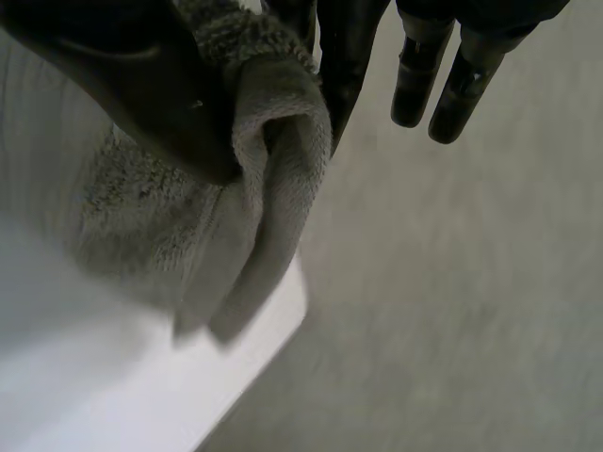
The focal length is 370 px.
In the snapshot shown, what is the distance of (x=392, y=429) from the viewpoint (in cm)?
62.2

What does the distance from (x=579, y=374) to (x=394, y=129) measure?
1.438 ft

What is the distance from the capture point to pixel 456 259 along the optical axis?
558 millimetres

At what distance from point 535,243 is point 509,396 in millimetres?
237

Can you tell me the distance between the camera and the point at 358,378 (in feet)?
2.069

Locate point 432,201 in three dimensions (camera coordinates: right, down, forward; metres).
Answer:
(0.203, -0.033, 0.560)

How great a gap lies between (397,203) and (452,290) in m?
0.157

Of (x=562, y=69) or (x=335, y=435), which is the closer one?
(x=562, y=69)

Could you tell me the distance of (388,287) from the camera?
23.48 inches

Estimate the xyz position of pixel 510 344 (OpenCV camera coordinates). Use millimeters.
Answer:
(314, 180, 546)

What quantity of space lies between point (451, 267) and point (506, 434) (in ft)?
0.885

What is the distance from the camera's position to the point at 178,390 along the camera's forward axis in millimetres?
335

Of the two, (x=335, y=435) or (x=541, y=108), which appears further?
(x=335, y=435)

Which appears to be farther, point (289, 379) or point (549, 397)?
point (289, 379)

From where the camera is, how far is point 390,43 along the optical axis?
55.3 cm

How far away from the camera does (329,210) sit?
61.4cm

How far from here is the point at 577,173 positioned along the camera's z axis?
496 mm

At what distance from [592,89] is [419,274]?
0.335 m

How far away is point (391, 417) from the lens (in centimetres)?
62.0

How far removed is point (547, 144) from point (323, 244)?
35.3 cm

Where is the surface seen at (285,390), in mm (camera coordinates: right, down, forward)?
(-23, 307, 679)
